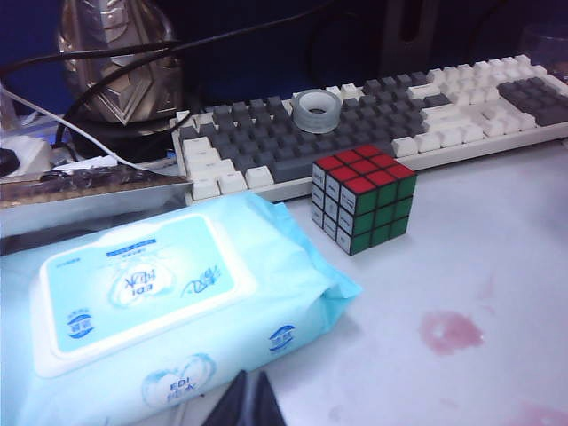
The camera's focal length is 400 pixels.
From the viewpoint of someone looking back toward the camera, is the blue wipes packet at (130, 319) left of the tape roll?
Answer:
no
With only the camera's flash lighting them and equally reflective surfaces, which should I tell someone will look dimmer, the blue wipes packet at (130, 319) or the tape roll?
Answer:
the tape roll
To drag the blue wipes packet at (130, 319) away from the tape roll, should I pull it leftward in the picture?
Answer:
yes
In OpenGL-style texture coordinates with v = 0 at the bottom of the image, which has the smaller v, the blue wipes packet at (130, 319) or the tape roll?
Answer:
the blue wipes packet
